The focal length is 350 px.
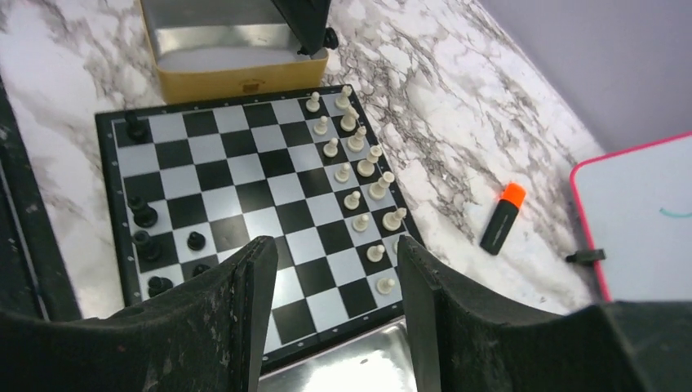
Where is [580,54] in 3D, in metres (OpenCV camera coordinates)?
(0.373, -0.231, 0.562)

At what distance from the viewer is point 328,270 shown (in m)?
0.340

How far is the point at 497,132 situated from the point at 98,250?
1.652 ft

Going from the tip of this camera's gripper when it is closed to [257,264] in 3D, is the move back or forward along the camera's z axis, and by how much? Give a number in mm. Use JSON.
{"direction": "back", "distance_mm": 34}

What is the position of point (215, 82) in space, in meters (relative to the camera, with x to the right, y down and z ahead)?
(-0.140, -0.123, 0.373)

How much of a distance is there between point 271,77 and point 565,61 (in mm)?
493

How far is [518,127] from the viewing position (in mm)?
533

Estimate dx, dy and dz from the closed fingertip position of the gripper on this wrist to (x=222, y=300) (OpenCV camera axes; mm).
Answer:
(-25, 6, -64)

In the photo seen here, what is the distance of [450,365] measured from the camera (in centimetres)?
7.0

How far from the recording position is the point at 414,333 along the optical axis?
0.349 ft

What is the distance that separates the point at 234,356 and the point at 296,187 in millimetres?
281

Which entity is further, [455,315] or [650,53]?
[650,53]

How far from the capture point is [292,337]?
0.307 metres

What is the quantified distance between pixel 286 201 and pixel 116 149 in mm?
167

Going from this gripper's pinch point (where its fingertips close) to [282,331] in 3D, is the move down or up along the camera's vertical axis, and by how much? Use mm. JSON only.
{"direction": "down", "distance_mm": 97}

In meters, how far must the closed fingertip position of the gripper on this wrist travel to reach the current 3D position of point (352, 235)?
0.214

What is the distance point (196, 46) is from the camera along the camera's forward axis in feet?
1.403

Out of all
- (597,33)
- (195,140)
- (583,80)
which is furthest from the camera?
(583,80)

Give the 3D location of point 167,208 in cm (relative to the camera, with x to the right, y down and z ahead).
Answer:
(-16.5, 1.0, 32.4)

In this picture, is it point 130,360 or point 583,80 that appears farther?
point 583,80

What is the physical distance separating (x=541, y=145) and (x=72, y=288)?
0.592 metres

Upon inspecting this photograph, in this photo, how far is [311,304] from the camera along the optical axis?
0.323 meters

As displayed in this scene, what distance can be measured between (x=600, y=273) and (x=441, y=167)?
22.9 centimetres

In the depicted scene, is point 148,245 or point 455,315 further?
point 148,245

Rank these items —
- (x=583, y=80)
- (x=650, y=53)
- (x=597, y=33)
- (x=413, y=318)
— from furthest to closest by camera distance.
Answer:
(x=583, y=80), (x=597, y=33), (x=650, y=53), (x=413, y=318)

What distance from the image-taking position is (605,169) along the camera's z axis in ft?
1.506

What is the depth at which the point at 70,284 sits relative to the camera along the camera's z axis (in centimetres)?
29.3
